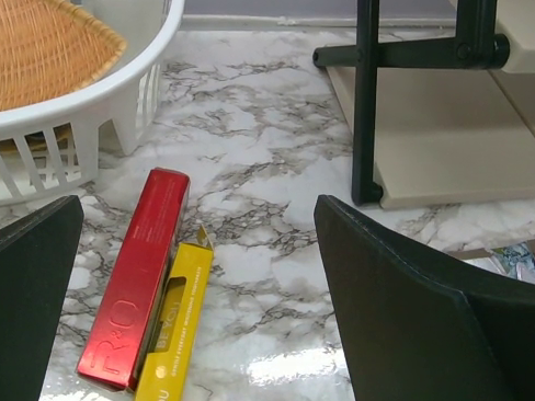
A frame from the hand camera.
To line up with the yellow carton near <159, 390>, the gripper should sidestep left.
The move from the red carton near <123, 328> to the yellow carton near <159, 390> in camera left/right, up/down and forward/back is 0.030 m to the right, 0.041 m down and 0.014 m back.
